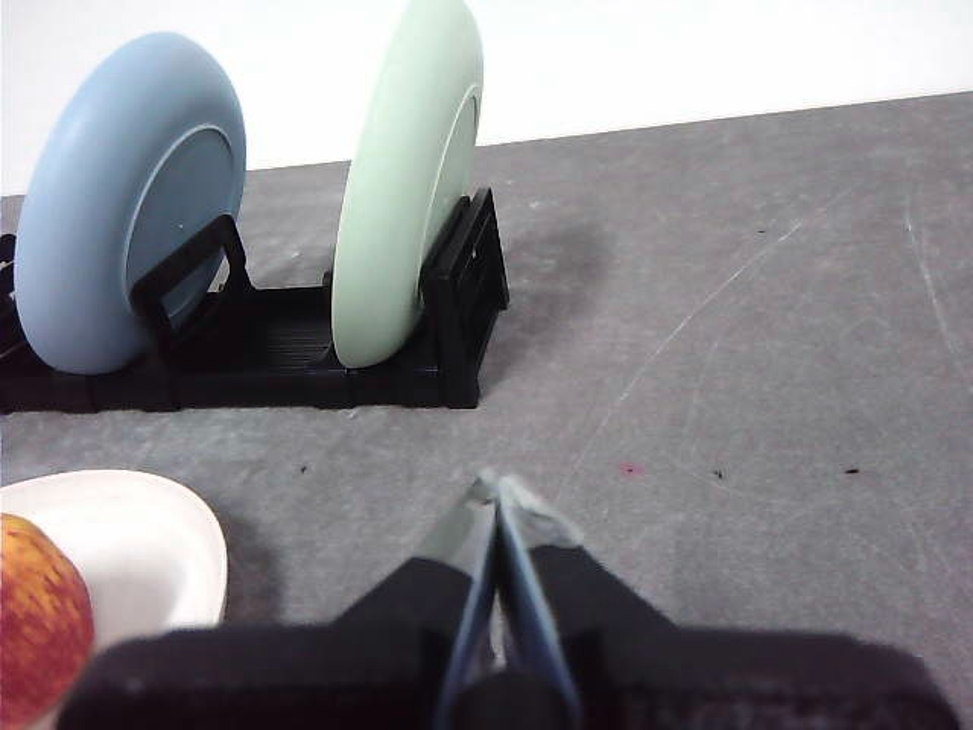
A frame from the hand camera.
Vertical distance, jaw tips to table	0.120 m.
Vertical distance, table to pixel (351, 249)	0.109 m.
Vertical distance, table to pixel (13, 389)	0.017 m.
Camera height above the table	0.214 m.
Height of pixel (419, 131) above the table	0.143 m.
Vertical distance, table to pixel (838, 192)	0.000 m.
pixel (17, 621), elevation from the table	0.051 m.
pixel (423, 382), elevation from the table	0.015 m.
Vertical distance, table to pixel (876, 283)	0.000 m.
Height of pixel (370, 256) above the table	0.104 m.
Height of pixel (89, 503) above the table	0.020 m.
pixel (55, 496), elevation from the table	0.023 m.
